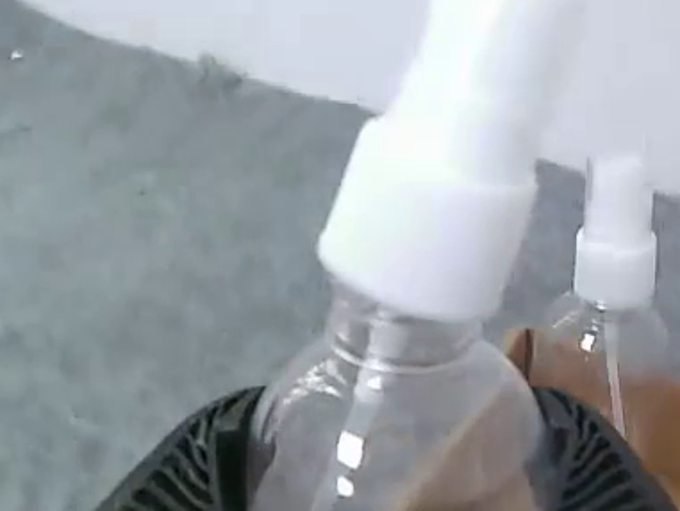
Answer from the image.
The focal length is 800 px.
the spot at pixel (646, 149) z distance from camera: 16.8 inches.
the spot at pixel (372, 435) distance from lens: 4.3 inches.
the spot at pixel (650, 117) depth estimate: 16.3 inches.
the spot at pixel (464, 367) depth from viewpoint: 4.4 inches.
